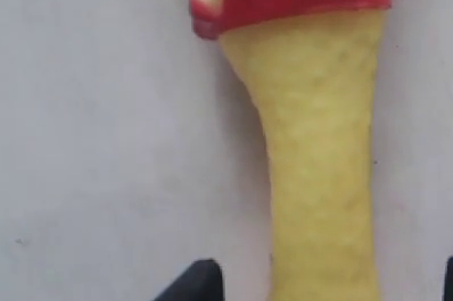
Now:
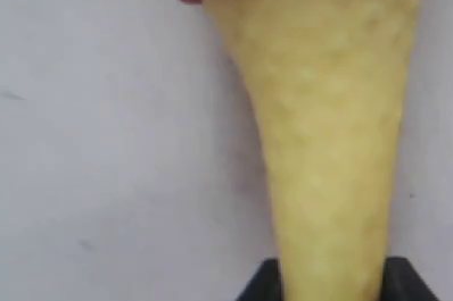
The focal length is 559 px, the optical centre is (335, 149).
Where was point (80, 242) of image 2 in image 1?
[24, 237]
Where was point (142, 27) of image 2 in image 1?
[74, 41]
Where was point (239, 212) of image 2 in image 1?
[171, 203]
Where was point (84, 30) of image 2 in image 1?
[21, 46]
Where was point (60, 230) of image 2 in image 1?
[5, 227]
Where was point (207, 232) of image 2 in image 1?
[142, 222]
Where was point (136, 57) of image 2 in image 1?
[69, 68]
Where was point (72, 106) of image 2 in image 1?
[12, 114]
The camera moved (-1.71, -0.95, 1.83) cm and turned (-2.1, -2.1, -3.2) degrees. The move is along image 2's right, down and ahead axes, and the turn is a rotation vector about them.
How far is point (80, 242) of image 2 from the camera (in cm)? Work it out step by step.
Match in image 1: (24, 237)
Lens distortion: small
With the camera's turn undone = (24, 237) rotated by (2.1, 2.1, 3.2) degrees = (48, 198)
Parallax in y = 198 - 242 = -44 px
Pixels from centre = 198 - 149 = 49 px
Depth = (focal length * move down - pixels from centre * move ahead) / parallax = (559 * (-0.95) - 49 * 1.83) / (-44) = (-531.05 - 89.67) / (-44) = -620.72 / (-44) = 14.1 cm
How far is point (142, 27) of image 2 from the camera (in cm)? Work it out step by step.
Match in image 1: (74, 41)
Lens distortion: small
With the camera's turn undone = (74, 41) rotated by (2.1, 2.1, 3.2) degrees = (103, 8)
Parallax in x = 103 - 142 = -39 px
Pixels from centre = 103 - 335 = -232 px
Depth = (focal length * move right - pixels from centre * move ahead) / parallax = (559 * (-1.71) - (-232) * 1.83) / (-39) = (-955.89 - (-424.56)) / (-39) = -531.33 / (-39) = 13.6 cm
